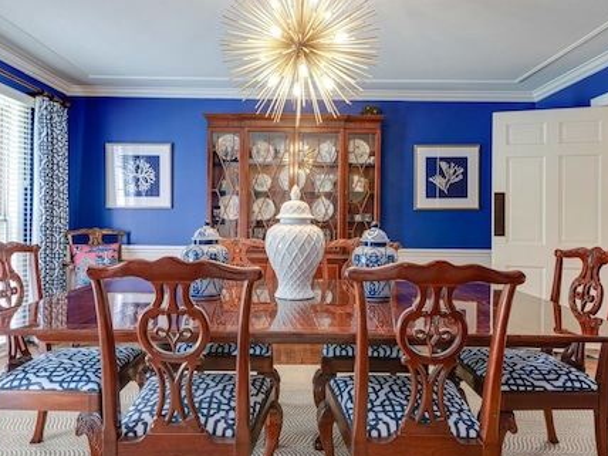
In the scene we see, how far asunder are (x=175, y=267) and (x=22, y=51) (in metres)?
3.32

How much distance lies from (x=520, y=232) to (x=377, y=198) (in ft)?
4.17

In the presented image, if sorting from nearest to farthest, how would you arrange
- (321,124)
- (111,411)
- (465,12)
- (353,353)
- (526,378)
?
(111,411) → (526,378) → (353,353) → (465,12) → (321,124)

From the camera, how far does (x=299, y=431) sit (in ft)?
7.95

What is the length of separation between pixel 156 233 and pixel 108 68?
159 centimetres

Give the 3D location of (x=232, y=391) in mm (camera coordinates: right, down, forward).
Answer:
(-243, 553, 1625)

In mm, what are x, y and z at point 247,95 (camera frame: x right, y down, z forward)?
(-529, -1249, 4402)

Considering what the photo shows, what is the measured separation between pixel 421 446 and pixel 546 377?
0.68 m

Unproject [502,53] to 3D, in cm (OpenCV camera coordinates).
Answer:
(152, -134, 356)

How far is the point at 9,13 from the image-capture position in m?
2.93

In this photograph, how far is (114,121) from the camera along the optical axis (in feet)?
15.2

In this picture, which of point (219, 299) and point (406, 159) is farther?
point (406, 159)

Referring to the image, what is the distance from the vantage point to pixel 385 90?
4543 mm

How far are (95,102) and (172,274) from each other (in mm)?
3975

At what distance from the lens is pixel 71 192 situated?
462 centimetres

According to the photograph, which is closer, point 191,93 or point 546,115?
point 546,115

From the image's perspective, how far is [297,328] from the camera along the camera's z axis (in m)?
1.51

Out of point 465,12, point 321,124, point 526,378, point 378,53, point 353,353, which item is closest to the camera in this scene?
point 526,378

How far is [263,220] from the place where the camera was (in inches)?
175

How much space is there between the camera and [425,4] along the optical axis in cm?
274

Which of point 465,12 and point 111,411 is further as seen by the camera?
point 465,12

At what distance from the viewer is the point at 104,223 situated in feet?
15.3

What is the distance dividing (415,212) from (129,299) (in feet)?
10.7
